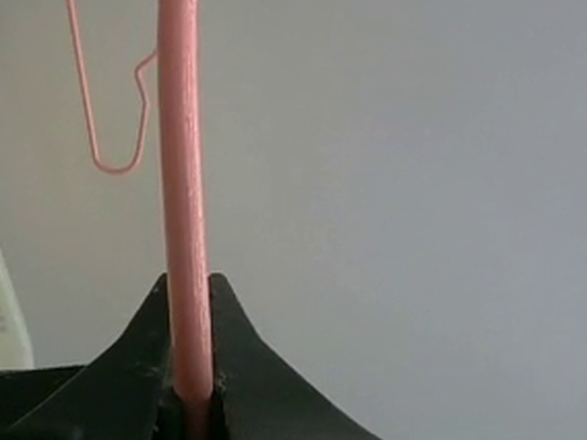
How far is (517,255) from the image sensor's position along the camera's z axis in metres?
0.747

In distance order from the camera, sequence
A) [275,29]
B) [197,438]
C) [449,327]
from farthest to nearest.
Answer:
[449,327], [275,29], [197,438]

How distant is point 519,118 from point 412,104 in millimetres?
90

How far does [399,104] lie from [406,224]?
109mm

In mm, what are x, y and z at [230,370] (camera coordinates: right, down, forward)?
(-8, 18, 97)

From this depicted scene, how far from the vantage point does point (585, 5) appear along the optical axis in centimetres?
67.7

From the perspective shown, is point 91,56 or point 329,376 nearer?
point 91,56

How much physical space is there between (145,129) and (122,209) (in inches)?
3.23

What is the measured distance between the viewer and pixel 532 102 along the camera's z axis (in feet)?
2.306

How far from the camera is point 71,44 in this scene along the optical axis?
70.5cm

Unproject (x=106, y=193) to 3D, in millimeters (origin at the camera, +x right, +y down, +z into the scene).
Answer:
(-176, -25, 746)

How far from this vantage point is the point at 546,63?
693mm

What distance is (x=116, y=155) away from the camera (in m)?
0.737

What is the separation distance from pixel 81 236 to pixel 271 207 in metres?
0.187

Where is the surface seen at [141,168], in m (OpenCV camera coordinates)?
(-0.141, -0.048, 0.737)

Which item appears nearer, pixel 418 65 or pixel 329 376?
pixel 418 65

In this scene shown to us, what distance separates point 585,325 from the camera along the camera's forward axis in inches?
30.12

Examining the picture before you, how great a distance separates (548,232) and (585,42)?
16.5cm

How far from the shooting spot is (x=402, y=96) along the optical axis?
2.313 ft

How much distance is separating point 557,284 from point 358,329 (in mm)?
180

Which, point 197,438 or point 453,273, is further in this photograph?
point 453,273

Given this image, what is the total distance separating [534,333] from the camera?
770 millimetres

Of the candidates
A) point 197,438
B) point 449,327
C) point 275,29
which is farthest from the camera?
point 449,327
